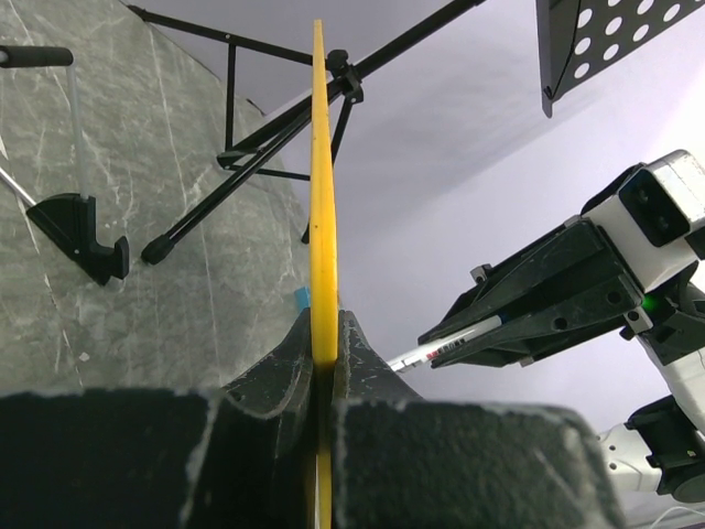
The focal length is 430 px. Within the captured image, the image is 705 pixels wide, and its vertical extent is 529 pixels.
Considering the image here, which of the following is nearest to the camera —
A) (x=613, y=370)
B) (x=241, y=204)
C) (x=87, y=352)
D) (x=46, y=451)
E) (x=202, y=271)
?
(x=46, y=451)

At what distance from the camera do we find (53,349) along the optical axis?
0.876ft

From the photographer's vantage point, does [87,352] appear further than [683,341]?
No

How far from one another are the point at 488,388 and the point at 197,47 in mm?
787

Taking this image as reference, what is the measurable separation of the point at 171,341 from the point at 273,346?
0.566ft

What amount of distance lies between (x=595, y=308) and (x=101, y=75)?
1.631 ft

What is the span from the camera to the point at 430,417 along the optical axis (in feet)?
0.109

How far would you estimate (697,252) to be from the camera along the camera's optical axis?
0.761 ft

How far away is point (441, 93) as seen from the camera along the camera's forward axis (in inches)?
33.36

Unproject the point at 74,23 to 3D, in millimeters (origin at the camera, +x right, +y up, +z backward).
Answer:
(-285, 251, -439)

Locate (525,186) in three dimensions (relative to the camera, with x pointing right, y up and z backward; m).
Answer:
(0.327, 0.150, -0.802)

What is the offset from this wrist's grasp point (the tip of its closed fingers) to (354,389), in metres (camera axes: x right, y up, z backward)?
(0.006, -0.005, 0.069)

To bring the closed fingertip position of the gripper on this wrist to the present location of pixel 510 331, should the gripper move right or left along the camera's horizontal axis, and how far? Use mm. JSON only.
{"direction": "right", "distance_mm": 101}

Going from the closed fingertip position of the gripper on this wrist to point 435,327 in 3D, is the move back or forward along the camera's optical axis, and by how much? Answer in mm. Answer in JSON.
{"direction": "forward", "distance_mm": 114}

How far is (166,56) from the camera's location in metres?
0.607

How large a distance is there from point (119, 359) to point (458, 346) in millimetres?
239

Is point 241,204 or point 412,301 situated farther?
point 412,301

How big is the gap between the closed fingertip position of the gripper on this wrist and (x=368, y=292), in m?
0.725

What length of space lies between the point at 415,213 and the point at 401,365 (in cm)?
63.2

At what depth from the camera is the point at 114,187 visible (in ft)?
1.265

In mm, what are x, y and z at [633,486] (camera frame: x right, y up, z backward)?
(318, -246, -479)

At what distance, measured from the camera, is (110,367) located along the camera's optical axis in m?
0.300

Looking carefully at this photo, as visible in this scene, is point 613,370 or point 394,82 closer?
point 613,370

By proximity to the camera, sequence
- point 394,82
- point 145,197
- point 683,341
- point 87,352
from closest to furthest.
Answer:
point 87,352 < point 683,341 < point 145,197 < point 394,82

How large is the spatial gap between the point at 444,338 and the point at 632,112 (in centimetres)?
74.0

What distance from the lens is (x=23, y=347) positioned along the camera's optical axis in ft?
0.823

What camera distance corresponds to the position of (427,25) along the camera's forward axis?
0.508 metres
